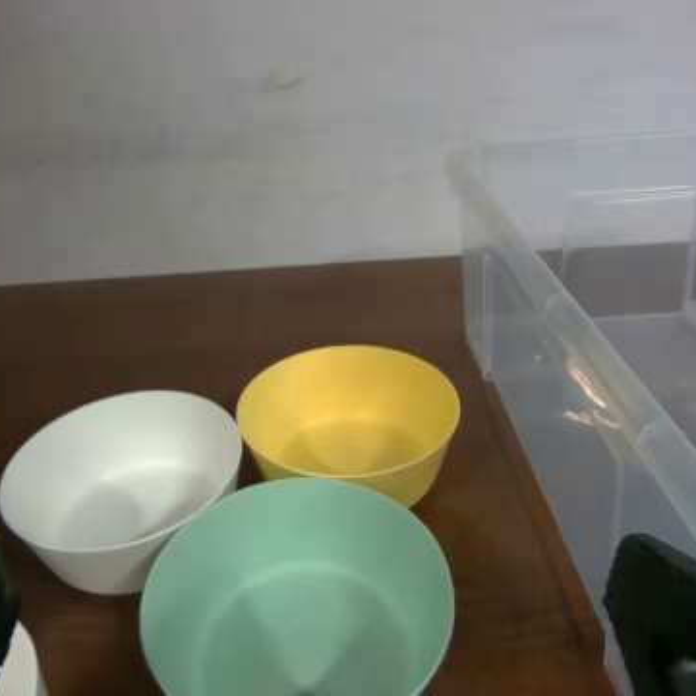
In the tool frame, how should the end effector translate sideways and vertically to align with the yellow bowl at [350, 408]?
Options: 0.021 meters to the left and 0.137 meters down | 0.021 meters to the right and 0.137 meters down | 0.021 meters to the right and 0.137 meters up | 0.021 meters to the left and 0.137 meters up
0.021 meters to the right and 0.137 meters down
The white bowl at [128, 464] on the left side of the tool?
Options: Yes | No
Yes
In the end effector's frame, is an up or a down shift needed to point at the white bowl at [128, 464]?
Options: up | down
down
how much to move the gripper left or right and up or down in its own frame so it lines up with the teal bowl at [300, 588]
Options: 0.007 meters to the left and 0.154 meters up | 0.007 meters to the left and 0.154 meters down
0.007 meters to the left and 0.154 meters down
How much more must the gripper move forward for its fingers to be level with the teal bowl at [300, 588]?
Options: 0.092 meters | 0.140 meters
0.140 meters
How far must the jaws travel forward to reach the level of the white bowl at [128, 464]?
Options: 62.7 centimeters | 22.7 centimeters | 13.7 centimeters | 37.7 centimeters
22.7 centimeters
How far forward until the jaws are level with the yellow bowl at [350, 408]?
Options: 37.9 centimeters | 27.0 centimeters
27.0 centimeters
